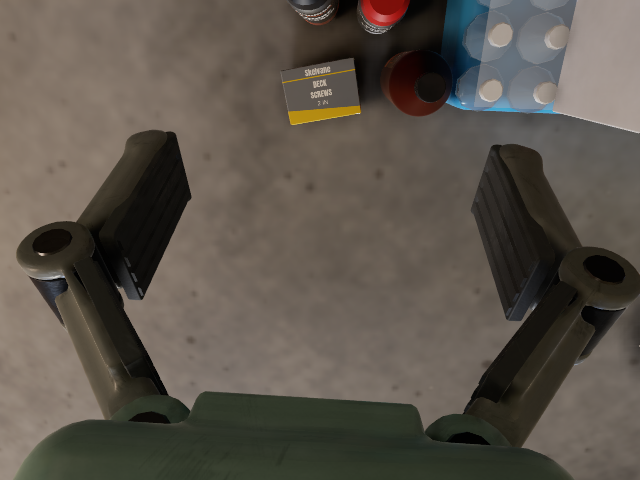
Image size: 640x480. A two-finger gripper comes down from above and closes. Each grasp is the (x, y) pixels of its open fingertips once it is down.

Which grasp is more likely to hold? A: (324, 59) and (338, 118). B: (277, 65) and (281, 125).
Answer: A

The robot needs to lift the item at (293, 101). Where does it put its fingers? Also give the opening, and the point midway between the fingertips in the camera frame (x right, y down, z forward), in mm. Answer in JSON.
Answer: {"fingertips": [[317, 60], [327, 120]], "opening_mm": 90, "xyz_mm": [4, -232, 697]}

